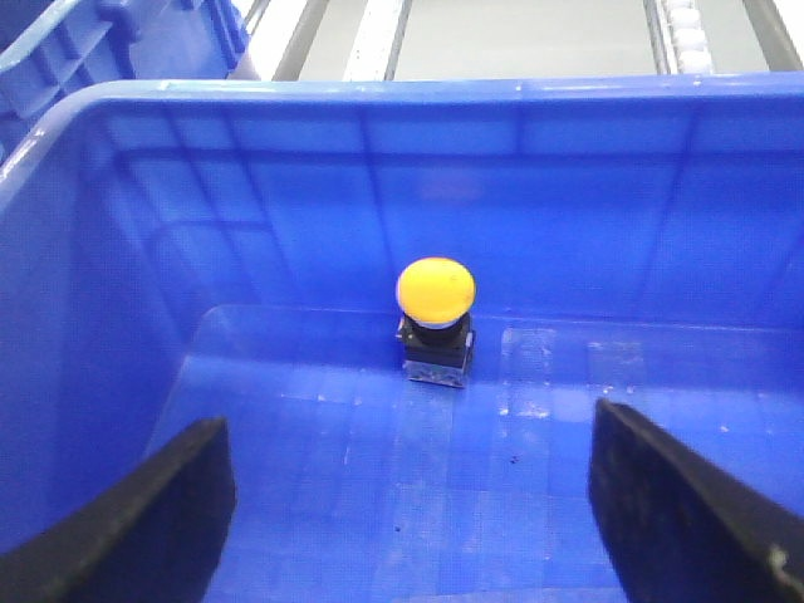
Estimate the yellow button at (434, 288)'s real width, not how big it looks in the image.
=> ~3.8 centimeters
